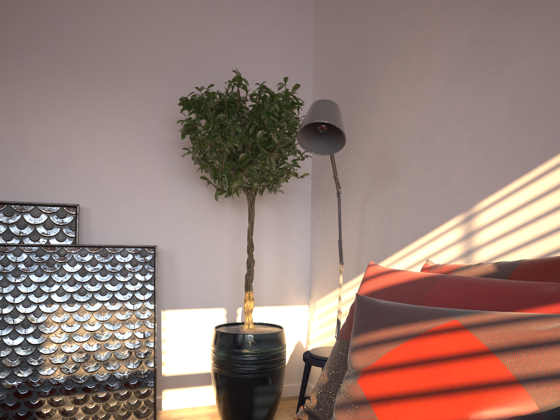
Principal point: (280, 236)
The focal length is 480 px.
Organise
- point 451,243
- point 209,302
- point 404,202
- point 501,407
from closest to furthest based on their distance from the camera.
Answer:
point 501,407 → point 451,243 → point 404,202 → point 209,302

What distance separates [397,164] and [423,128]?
24cm

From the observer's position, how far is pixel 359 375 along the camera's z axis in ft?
3.71

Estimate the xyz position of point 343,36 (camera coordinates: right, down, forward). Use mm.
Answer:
(392, -1243, 3005)

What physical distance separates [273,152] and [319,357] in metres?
1.15

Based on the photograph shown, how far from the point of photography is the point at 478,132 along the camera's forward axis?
76.5 inches

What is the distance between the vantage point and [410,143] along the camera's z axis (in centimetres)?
235

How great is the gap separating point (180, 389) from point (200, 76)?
1.99 meters

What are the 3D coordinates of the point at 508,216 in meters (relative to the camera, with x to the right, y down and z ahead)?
(0.85, -0.07, 1.79)

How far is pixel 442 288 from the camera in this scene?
1371mm

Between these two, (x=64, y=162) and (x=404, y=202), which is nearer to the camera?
(x=404, y=202)

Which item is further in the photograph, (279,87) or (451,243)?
(279,87)

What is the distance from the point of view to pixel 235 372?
2.62 meters

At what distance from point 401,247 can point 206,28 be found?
6.24ft

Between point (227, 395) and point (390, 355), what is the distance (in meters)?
1.72

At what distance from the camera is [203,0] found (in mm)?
3117

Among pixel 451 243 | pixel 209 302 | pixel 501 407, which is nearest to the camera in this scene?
pixel 501 407

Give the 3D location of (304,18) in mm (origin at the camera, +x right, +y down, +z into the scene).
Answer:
(170, -1521, 3383)

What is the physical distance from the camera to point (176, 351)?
3.03 m

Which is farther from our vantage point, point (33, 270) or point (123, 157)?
point (123, 157)

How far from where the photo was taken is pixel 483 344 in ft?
3.41

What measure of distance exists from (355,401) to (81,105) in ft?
8.14

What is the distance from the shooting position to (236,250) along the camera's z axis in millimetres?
3179
